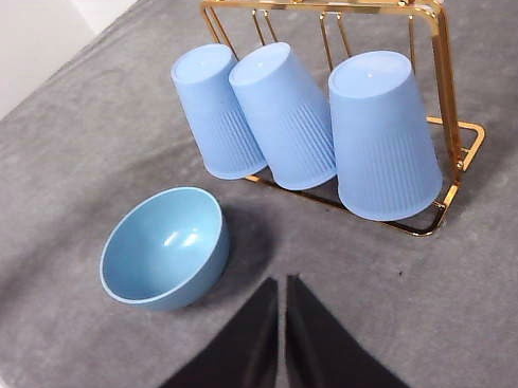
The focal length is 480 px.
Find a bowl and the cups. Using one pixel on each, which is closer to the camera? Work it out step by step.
Bowl: at (163, 246), depth ~ 47.1 cm
Cups: at (382, 136), depth ~ 31.9 cm
Compare the depths: 31.9 < 47.1
Answer: cups
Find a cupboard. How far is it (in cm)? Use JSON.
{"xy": [439, 85], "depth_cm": 34.4}
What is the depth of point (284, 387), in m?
0.353
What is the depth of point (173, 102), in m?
0.684
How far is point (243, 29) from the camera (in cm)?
75.0
